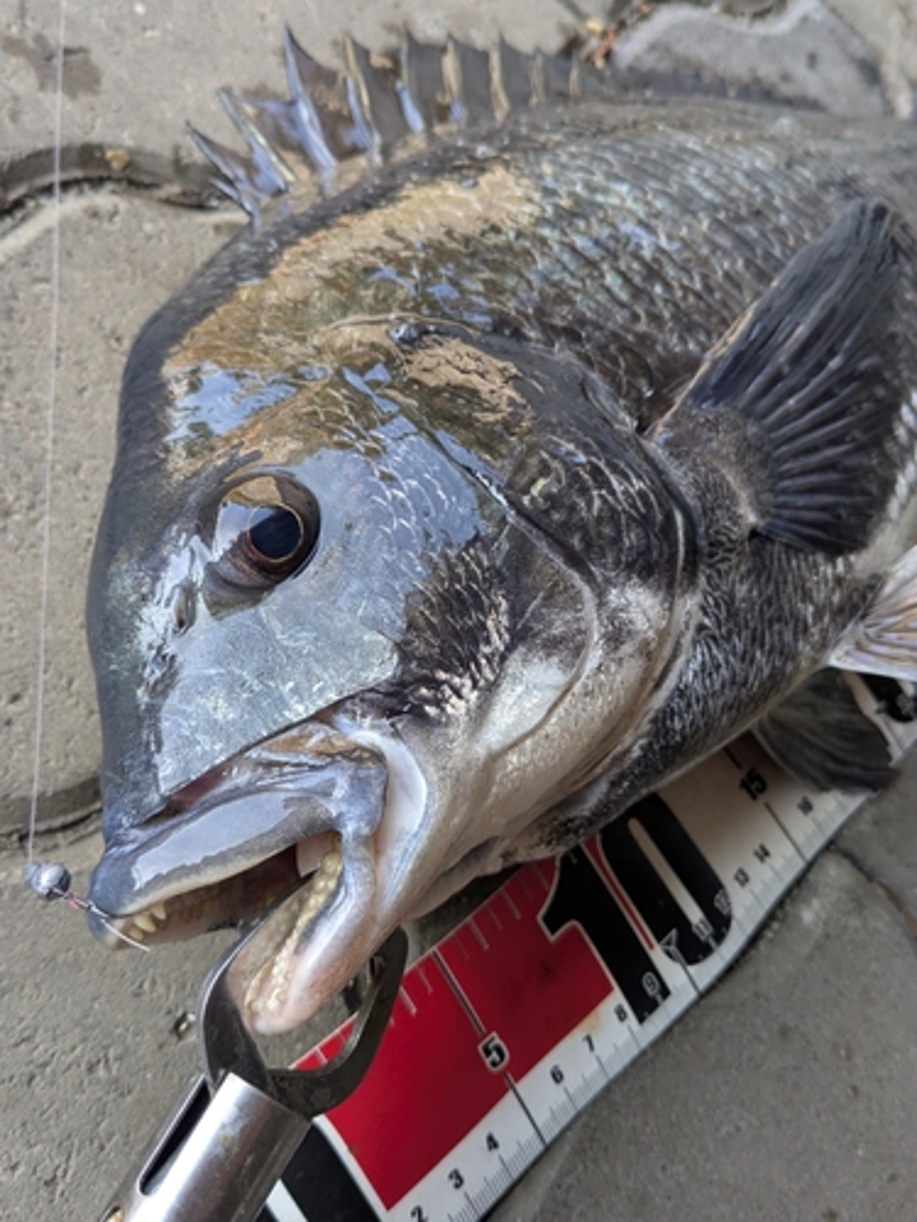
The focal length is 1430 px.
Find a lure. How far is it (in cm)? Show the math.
Pixel: (62, 890)
Edge pixels: (28, 863), (147, 949)
Span in pixels = √((147 - 28)² + (949 - 863)²) = 147 px
Actual span ≈ 2.3 cm
Distance = focal length · actual span / span in pixels = 1430 · 2.3 / 147 = 22.4 cm
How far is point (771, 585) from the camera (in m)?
0.266
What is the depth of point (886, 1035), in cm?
31.5
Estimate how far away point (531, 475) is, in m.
0.224
